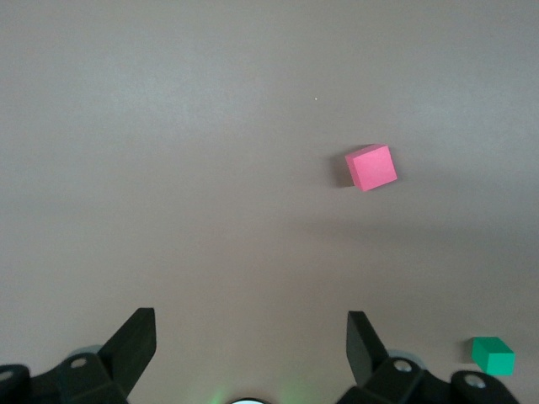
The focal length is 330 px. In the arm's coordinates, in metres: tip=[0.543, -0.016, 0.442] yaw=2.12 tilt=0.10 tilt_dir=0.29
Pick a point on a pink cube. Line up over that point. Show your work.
Pink cube: pixel (371, 166)
Going straight down, the gripper lands at: (272, 195)
Gap right in the image ≈ 0.164 m
Gap up in the image ≈ 0.055 m
Image right, in the arm's axes = (cos(yaw), sin(yaw)) = (cos(2.12), sin(2.12)) = (-0.522, 0.853)
Image up, in the arm's axes = (-sin(yaw), cos(yaw)) = (-0.853, -0.522)
Move = gap right × image right + gap up × image up = 0.164 × (-0.522, 0.853) + 0.055 × (-0.853, -0.522) = (-0.133, 0.111) m
Goal = tip + move = (0.543, -0.016) + (-0.133, 0.111) = (0.410, 0.095) m
Length of the move = √((-0.133)² + 0.111²) = 0.173 m
Lined up to begin with (within 0.02 m)? 0.173 ≥ 0.02, so no
